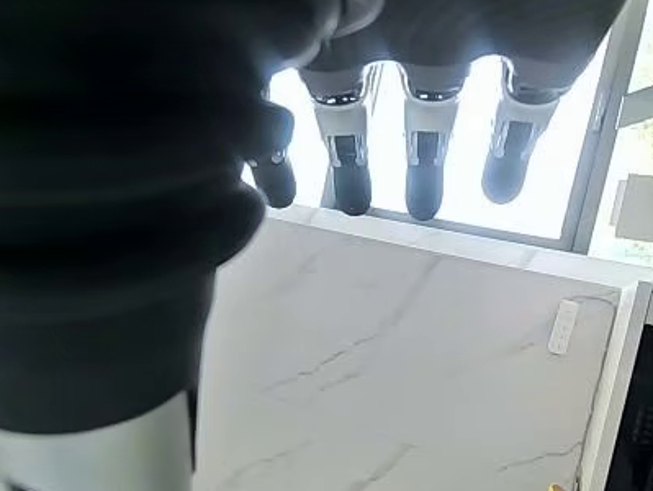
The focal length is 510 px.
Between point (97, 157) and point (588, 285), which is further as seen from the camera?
point (588, 285)

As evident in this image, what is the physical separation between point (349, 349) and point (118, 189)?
7.089 feet

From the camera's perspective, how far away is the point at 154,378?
0.056 metres

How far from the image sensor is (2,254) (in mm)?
47

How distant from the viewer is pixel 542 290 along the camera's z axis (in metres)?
1.877

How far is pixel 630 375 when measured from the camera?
52.15 inches

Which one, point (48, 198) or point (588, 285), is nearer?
point (48, 198)

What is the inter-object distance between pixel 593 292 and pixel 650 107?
0.668 metres

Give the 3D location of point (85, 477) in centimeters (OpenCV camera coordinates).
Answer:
(-2.5, 2.5, 5.6)

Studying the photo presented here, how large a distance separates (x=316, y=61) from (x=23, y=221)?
5.4 centimetres

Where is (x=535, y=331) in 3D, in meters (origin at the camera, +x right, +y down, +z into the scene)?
(0.794, 0.329, 1.872)

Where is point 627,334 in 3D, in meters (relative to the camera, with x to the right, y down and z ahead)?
(0.819, 0.244, 1.321)

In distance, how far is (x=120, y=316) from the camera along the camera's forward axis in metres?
0.051

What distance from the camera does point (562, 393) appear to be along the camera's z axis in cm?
182.2

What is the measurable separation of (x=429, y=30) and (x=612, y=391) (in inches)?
60.64

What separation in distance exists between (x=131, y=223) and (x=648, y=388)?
1.600m

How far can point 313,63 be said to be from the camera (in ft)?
0.280

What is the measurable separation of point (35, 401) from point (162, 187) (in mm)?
25

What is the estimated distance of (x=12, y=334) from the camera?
0.049m

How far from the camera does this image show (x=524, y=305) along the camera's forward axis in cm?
189.8

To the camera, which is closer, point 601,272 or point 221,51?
point 221,51
